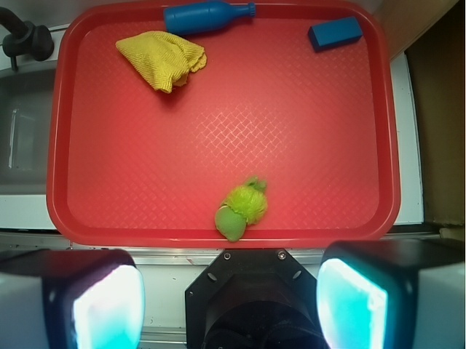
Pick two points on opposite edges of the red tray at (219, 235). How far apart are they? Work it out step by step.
True size ≈ 42.2 cm
Edge pixels: (51, 124), (395, 124)
Size in pixels = 395 − 51 = 344 px
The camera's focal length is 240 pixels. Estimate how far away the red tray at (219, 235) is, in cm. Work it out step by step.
Distance from the camera = focal length × true size ÷ size in pixels = 240 × 42.2 ÷ 344 = 29.4 cm
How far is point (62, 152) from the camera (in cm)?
28.9
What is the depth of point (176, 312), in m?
0.28
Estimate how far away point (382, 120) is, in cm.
28.5
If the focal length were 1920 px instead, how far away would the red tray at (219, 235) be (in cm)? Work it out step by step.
Distance from the camera = focal length × true size ÷ size in pixels = 1920 × 42.2 ÷ 344 = 235.5 cm
